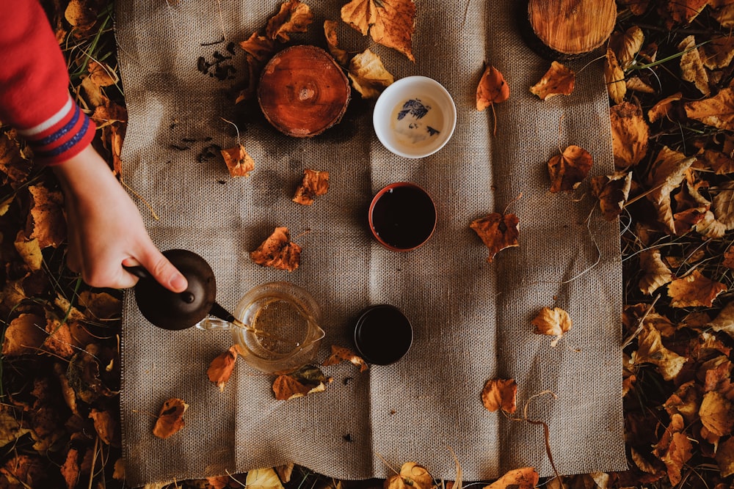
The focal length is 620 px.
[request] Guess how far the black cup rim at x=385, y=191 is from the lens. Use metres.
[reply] Around 0.705m.
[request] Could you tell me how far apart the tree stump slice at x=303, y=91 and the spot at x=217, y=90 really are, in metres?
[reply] Around 0.107m.
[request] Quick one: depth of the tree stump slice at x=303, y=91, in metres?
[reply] Around 0.688m.
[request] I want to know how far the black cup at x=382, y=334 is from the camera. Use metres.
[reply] Around 0.698m.
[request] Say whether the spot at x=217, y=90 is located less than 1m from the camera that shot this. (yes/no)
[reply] Yes.
